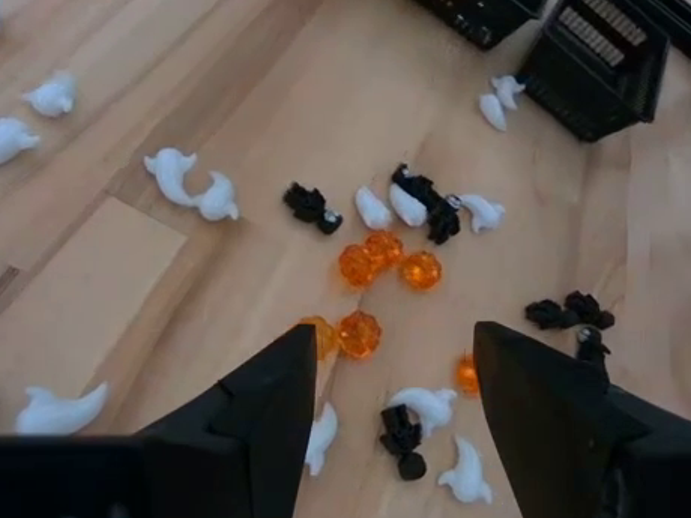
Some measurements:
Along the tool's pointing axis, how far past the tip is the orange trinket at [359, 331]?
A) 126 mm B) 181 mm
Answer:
A)
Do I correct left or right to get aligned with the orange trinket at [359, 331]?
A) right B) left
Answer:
B)
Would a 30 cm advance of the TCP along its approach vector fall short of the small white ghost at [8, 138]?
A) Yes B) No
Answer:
B)
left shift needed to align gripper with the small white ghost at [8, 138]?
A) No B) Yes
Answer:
B)
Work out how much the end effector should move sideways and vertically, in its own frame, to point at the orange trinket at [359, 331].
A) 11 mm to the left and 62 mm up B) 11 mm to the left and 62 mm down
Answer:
B)
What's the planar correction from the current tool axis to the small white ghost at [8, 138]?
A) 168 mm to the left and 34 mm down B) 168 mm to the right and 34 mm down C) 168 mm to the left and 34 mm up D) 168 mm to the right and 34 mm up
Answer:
C)
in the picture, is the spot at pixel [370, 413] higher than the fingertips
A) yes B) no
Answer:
B)
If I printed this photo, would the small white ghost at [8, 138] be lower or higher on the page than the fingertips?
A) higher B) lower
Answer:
A)
